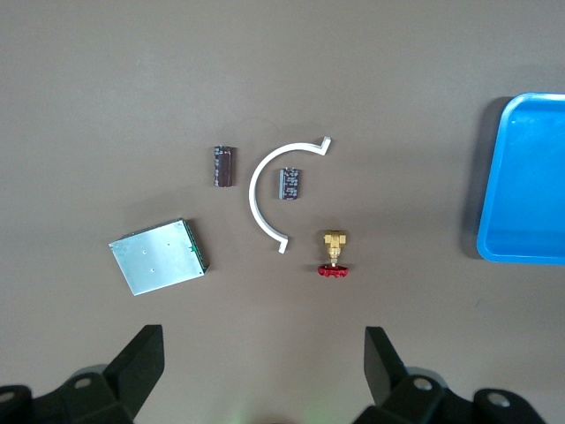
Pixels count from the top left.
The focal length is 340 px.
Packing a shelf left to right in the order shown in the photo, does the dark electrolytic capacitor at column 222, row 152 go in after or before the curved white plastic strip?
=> before
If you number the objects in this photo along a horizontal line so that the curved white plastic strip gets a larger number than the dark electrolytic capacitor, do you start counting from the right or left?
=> left
